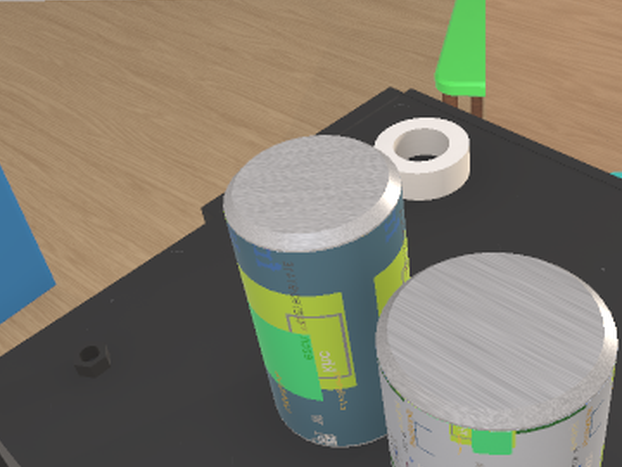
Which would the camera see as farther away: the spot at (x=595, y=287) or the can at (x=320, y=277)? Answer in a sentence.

Comparing the spot at (x=595, y=287) with the can at (x=320, y=277), the object at greater depth is the spot at (x=595, y=287).

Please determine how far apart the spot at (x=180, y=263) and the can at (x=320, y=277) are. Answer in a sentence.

In the real scene, the spot at (x=180, y=263) and the can at (x=320, y=277) are separated by 19.3 centimetres, point to point.

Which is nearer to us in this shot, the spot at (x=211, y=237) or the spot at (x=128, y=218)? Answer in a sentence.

Of the spot at (x=211, y=237) and the spot at (x=128, y=218), the shallower in depth is the spot at (x=211, y=237).

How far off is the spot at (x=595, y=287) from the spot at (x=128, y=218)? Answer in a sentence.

A string stretched from the spot at (x=128, y=218) to the spot at (x=595, y=287) would measure 185.9 centimetres.

